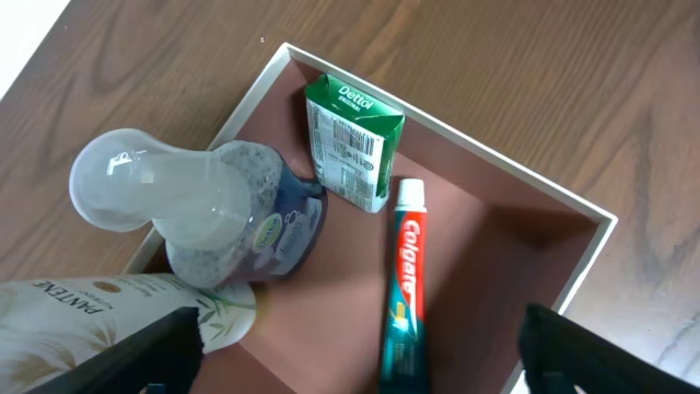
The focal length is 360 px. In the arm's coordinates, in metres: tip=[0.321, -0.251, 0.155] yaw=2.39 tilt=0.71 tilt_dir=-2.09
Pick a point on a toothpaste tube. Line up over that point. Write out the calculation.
Toothpaste tube: pixel (405, 366)
Where the gripper would land: (392, 300)
Gap right in the image ~ 0.008 m
Gap up in the image ~ -0.041 m
Image right, in the arm's axes = (cos(yaw), sin(yaw)) = (cos(2.39), sin(2.39)) = (-0.731, 0.683)
Image up, in the arm's axes = (-sin(yaw), cos(yaw)) = (-0.683, -0.731)
Move = gap right * image right + gap up * image up = 0.008 * (-0.731, 0.683) + (-0.041) * (-0.683, -0.731) = (0.022, 0.035) m
Goal = tip + move = (0.321, -0.251) + (0.022, 0.035) = (0.343, -0.216) m
Length of the move = sqrt(0.022**2 + 0.035**2) = 0.041 m
Lined up already (within 0.02 m)? 0.041 >= 0.02, so no
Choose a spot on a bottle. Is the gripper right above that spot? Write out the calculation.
Bottle: pixel (236, 213)
Where the gripper would land: (392, 300)
Gap right in the image ~ -0.062 m
Gap up in the image ~ 0.041 m
Image right, in the arm's axes = (cos(yaw), sin(yaw)) = (cos(2.39), sin(2.39)) = (-0.731, 0.683)
Image up, in the arm's axes = (-sin(yaw), cos(yaw)) = (-0.683, -0.731)
Move = gap right * image right + gap up * image up = -0.062 * (-0.731, 0.683) + 0.041 * (-0.683, -0.731) = (0.017, -0.072) m
Goal = tip + move = (0.321, -0.251) + (0.017, -0.072) = (0.338, -0.323) m
Length of the move = sqrt(0.017**2 + (-0.072)**2) = 0.074 m
Lined up (within 0.02 m)? 0.074 >= 0.02, so no
